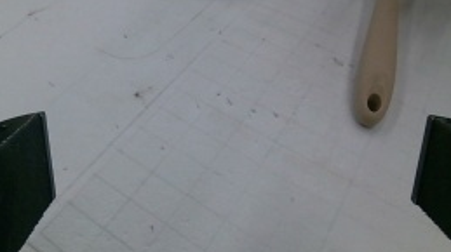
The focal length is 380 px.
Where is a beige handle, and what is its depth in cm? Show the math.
Pixel: (378, 61)
Endpoints: (361, 57), (395, 63)
Size in the image = sqrt((395 - 361)**2 + (63 - 57)**2) = 35 px
Actual size ~ 2.3 cm
Depth = focal length * actual size / size in the image = 380 * 2.3 / 35 = 25.0 cm
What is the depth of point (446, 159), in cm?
8.4
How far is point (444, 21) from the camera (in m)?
0.32
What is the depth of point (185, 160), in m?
0.22
